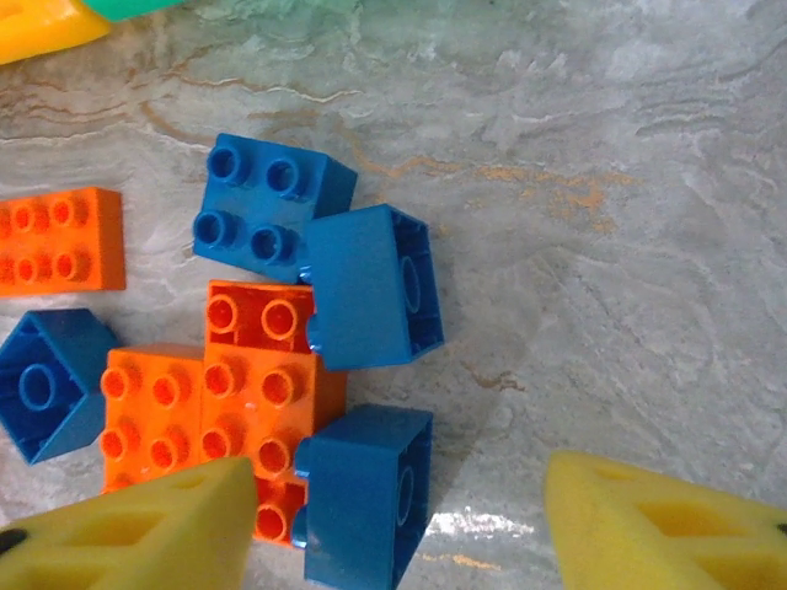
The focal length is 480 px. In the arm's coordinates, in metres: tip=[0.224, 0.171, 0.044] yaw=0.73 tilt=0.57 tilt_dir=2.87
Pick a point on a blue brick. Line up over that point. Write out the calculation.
Blue brick: at (359, 529)
Where the gripper would land: (402, 475)
Offset right in the picture ≈ -0.009 m
Offset up in the picture ≈ -0.012 m
Picture right, in the arm's axes = (cos(yaw), sin(yaw)) = (cos(0.73), sin(0.73)) = (0.745, 0.667)
Picture up, in the arm's axes = (-sin(yaw), cos(yaw)) = (-0.667, 0.745)
Move = offset right × picture right + offset up × picture up = -0.009 × (0.745, 0.667) + (-0.012) × (-0.667, 0.745) = (0.001, -0.015) m
Target = tip + move = (0.224, 0.171) + (0.001, -0.015) = (0.225, 0.156) m
Length of the move = √(0.001² + (-0.015)²) = 0.015 m
Lined up to begin with (within 0.02 m)? 0.015 < 0.02, so yes
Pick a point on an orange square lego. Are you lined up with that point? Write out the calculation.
Orange square lego: at (62, 239)
Where the gripper would land: (402, 475)
Offset right in the picture ≈ -0.114 m
Offset up in the picture ≈ 0.057 m
Picture right, in the arm's axes = (cos(yaw), sin(yaw)) = (cos(0.73), sin(0.73)) = (0.745, 0.667)
Picture up, in the arm's axes = (-sin(yaw), cos(yaw)) = (-0.667, 0.745)
Move = offset right × picture right + offset up × picture up = -0.114 × (0.745, 0.667) + 0.057 × (-0.667, 0.745) = (-0.123, -0.034) m
Target = tip + move = (0.224, 0.171) + (-0.123, -0.034) = (0.101, 0.137) m
Length of the move = √((-0.123)² + (-0.034)²) = 0.128 m
Lined up (within 0.02 m)? 0.128 ≥ 0.02, so no
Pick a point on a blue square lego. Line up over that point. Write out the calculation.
Blue square lego: at (266, 189)
Where the gripper would land: (402, 475)
Offset right in the picture ≈ -0.035 m
Offset up in the picture ≈ 0.062 m
Picture right, in the arm's axes = (cos(yaw), sin(yaw)) = (cos(0.73), sin(0.73)) = (0.745, 0.667)
Picture up, in the arm's axes = (-sin(yaw), cos(yaw)) = (-0.667, 0.745)
Move = offset right × picture right + offset up × picture up = -0.035 × (0.745, 0.667) + 0.062 × (-0.667, 0.745) = (-0.067, 0.023) m
Target = tip + move = (0.224, 0.171) + (-0.067, 0.023) = (0.157, 0.194) m
Length of the move = √((-0.067)² + 0.023²) = 0.071 m
Lined up to begin with (within 0.02 m)? 0.071 ≥ 0.02, so no
